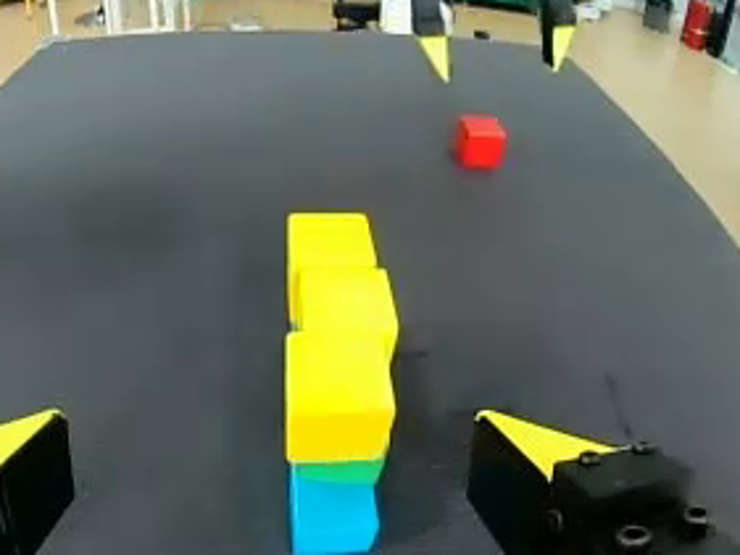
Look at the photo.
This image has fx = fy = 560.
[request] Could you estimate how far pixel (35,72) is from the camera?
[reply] 51.1 centimeters
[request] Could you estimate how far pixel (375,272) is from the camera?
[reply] 19.4 centimeters
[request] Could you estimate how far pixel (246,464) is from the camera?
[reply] 22.5 centimeters
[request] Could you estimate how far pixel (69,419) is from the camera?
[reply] 22.6 centimeters
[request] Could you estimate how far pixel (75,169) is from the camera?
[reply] 37.6 centimeters
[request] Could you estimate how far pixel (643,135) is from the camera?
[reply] 51.1 centimeters
